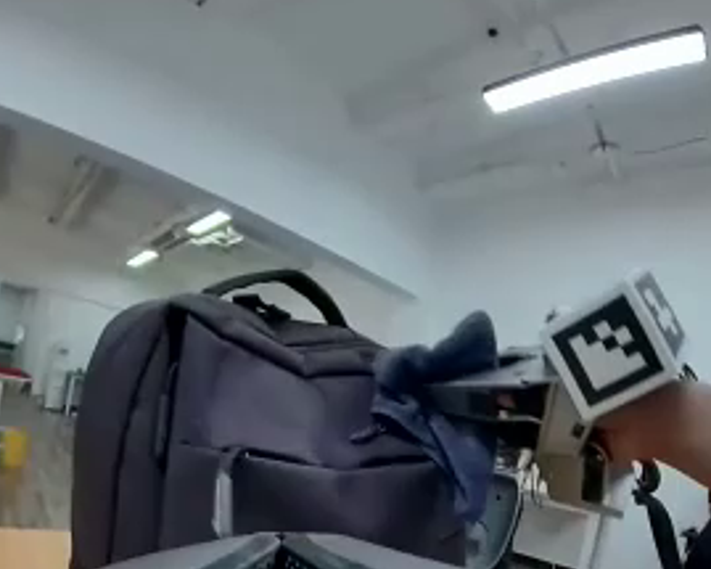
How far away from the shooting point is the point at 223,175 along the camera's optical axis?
7.649 ft

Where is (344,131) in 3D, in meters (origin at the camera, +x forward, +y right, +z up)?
(3.190, -0.061, 1.235)

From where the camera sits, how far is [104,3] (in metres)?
1.801

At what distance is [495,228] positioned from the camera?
145.75 inches

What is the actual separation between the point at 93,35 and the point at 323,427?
2.518 metres

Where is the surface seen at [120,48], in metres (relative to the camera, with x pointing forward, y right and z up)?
(1.880, -1.249, 1.381)

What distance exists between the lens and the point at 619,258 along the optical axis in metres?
2.990

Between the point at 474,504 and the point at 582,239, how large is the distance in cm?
347.9

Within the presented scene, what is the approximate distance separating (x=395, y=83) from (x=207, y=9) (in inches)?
56.95

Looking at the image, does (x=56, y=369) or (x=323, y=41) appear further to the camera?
(x=56, y=369)

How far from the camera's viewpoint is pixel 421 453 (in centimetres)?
29.9

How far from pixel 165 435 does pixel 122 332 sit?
72 millimetres

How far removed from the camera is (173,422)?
0.186m

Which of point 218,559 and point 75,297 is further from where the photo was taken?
point 75,297

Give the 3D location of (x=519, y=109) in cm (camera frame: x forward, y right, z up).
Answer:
(292.0, 124.1, 130.7)

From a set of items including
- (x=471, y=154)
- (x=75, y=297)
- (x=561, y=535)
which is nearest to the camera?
(x=561, y=535)

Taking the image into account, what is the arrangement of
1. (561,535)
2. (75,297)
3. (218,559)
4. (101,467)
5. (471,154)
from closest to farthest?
(218,559)
(101,467)
(561,535)
(471,154)
(75,297)

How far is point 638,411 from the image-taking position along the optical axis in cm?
22.2

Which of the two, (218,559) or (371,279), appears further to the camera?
(371,279)

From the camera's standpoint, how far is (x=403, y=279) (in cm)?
361.5

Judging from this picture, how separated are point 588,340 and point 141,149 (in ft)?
7.477

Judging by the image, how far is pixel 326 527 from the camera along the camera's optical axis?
0.194m

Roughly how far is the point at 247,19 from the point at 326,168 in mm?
1189
